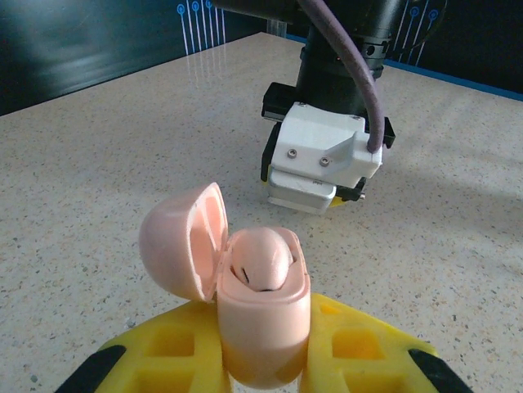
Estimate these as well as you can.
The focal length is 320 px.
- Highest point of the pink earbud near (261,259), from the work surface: 177 mm.
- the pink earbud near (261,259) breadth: 14 mm.
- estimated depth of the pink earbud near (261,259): 66 mm.
